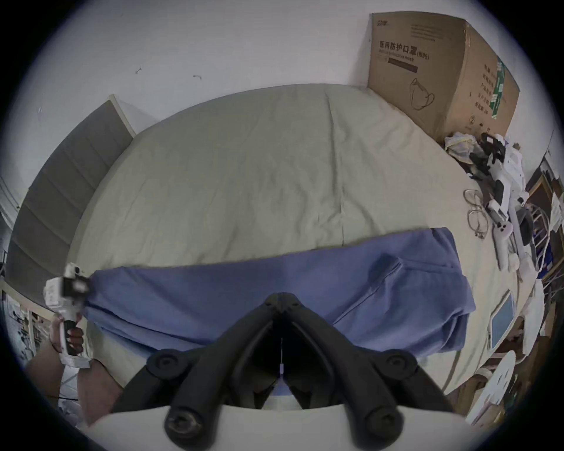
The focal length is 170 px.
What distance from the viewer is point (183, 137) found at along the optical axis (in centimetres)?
45.9

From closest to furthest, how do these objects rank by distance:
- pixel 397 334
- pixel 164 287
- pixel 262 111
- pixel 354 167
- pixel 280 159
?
pixel 397 334
pixel 164 287
pixel 354 167
pixel 280 159
pixel 262 111

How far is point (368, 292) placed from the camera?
176mm

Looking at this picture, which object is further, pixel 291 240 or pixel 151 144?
pixel 151 144

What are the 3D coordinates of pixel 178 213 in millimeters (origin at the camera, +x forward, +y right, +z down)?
(276, -194, -24)

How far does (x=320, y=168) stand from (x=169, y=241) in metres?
0.299

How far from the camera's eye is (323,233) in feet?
0.734

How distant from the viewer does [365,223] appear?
22.4cm

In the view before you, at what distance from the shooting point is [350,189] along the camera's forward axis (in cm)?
25.8

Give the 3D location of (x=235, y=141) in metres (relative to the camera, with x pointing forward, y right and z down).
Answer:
(0.377, -0.117, -0.214)

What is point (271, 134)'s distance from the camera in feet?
1.223

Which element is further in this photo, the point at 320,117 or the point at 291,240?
the point at 320,117

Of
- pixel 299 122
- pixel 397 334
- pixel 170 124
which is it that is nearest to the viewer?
pixel 397 334

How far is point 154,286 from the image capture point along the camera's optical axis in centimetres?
22.6

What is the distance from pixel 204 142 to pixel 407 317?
0.573 metres

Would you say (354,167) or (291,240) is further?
(354,167)

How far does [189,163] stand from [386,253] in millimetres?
446

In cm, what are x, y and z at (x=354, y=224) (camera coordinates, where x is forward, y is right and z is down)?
(22.5, 10.4, -0.2)

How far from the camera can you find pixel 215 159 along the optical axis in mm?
345

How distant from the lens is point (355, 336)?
0.154 metres

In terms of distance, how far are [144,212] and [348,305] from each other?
0.426m

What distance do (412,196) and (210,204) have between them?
1.200 ft

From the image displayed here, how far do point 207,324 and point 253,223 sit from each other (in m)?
0.162
